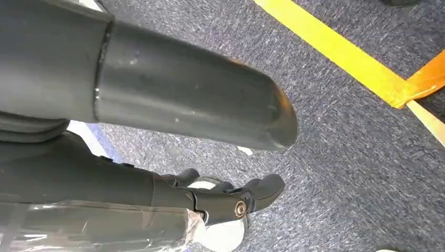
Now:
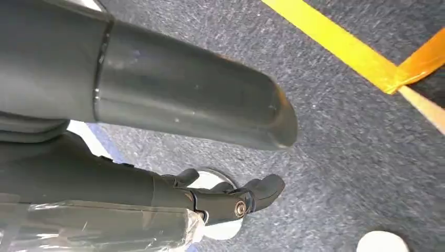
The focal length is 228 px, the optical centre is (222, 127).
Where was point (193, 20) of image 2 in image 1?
[198, 30]
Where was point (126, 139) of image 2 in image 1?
[129, 146]
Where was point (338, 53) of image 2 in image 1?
[343, 65]
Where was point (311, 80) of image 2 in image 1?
[317, 92]
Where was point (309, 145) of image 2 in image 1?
[313, 158]
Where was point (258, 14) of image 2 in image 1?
[263, 25]
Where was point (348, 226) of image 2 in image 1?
[354, 243]
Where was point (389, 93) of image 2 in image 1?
[397, 107]
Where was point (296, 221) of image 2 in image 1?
[299, 236]
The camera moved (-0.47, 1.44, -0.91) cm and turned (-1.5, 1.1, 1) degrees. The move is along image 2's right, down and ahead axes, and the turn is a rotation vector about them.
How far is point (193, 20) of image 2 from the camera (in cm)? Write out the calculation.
Same point in image 1: (198, 30)
Lens distortion: small
Corrected for the turn = (198, 30) rotated by (1.5, -1.1, -1) degrees = (191, 23)
Disparity in y = 23 - 20 = 3 px, too small to triangulate
Estimated depth ≈ 79.4 cm
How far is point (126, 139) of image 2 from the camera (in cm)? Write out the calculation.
Same point in image 1: (129, 146)
Lens distortion: small
Corrected for the turn = (129, 146) rotated by (1.5, -1.1, -1) degrees = (124, 142)
Disparity in y = 142 - 139 = 3 px, too small to triangulate
Estimated depth ≈ 116.3 cm
